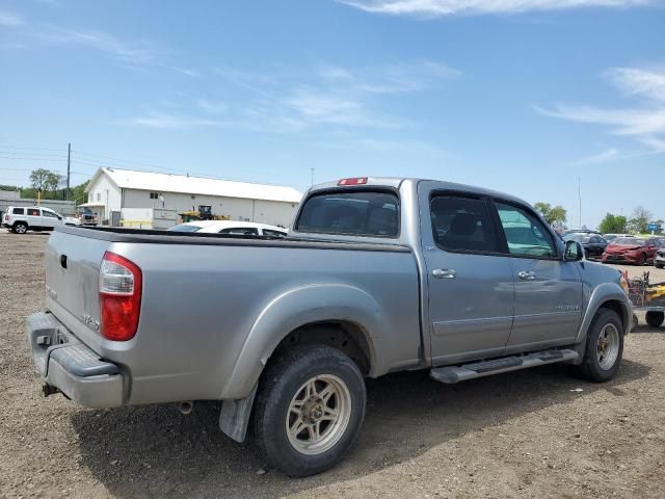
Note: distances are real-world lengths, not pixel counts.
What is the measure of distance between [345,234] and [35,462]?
284 centimetres

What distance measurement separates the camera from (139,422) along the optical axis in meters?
4.11

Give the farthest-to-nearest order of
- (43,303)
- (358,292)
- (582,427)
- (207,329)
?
(43,303)
(582,427)
(358,292)
(207,329)

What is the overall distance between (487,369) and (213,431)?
7.20 feet

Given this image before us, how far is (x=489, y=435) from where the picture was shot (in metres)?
4.12

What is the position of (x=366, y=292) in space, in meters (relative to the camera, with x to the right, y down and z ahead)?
(0.22, 0.29, 3.53)

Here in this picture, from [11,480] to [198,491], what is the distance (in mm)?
1112

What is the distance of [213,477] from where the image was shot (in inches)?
131

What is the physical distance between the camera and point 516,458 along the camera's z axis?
3.71 meters

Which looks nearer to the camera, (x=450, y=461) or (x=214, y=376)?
(x=214, y=376)

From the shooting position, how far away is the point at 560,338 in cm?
512

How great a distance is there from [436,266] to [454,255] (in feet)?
0.83

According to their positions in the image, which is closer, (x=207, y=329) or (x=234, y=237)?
(x=207, y=329)

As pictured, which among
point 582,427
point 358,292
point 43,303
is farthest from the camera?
point 43,303

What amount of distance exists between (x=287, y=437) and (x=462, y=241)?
214cm

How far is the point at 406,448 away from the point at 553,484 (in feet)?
3.22

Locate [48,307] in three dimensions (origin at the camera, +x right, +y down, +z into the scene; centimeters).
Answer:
(-214, 44, 401)

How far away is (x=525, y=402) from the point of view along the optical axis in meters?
4.95

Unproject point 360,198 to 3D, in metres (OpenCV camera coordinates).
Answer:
(0.25, -0.46, 4.75)

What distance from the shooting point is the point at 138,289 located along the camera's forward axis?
8.85ft

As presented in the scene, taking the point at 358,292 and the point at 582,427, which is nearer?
the point at 358,292

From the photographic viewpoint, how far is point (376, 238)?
4340 millimetres

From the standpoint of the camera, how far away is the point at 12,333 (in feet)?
21.4
